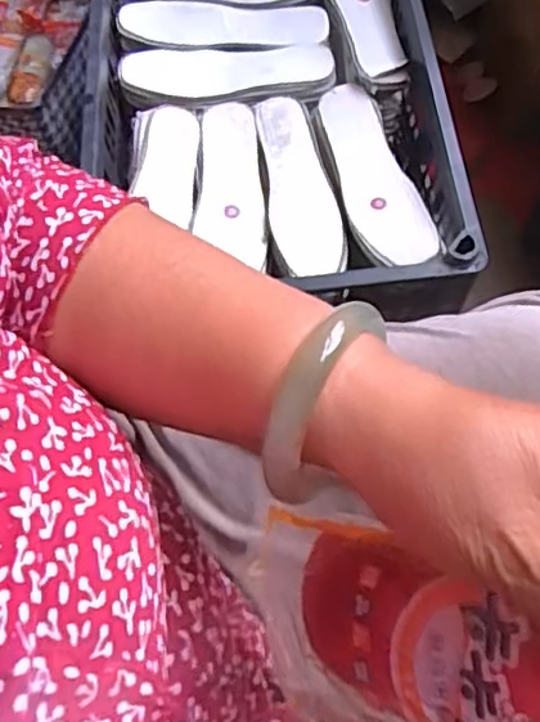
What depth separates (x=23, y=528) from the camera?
234mm

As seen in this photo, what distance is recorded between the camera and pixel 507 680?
9.96 inches

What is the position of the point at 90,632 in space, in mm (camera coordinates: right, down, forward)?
(-52, 76, 248)

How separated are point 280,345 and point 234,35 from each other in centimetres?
63.5

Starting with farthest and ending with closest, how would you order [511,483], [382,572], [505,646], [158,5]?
[158,5] > [382,572] > [505,646] > [511,483]

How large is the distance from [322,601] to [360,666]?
1.14 inches

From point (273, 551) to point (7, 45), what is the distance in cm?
87.1

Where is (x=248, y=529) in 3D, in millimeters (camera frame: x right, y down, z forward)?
(-10, 80, 411)

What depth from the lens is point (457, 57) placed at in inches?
40.05

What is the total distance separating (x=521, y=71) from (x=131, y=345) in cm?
82.2

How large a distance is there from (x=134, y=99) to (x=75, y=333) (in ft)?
1.752

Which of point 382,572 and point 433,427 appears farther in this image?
point 382,572

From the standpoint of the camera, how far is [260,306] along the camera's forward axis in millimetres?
279

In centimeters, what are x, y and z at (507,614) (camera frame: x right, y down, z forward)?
(7.5, 7.5, 25.5)

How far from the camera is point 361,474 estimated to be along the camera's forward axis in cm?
24.9

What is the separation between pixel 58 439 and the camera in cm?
26.6

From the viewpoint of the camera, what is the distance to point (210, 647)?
322mm

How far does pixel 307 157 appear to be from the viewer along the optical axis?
738 millimetres

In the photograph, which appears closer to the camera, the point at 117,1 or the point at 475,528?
the point at 475,528

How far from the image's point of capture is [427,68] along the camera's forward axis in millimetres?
721

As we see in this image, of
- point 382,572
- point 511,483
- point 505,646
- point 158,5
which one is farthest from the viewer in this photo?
point 158,5

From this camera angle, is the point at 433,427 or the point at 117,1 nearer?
the point at 433,427

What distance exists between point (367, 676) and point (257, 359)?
0.120m
